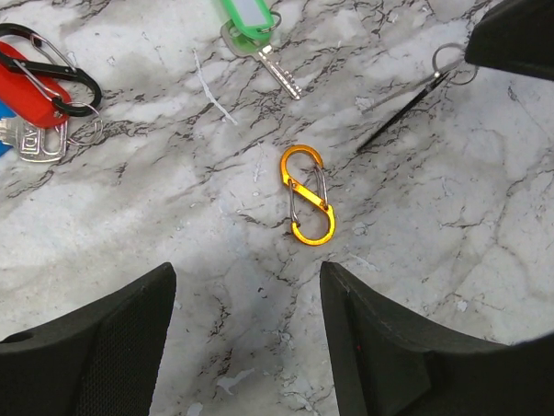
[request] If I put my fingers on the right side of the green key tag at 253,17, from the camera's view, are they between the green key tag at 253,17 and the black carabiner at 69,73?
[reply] No
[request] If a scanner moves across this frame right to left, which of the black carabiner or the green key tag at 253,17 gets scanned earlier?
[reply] The green key tag
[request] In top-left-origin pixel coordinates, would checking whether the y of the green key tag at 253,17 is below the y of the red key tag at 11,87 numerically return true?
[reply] Yes
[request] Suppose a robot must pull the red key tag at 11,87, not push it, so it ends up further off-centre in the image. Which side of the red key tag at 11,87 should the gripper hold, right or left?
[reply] Left
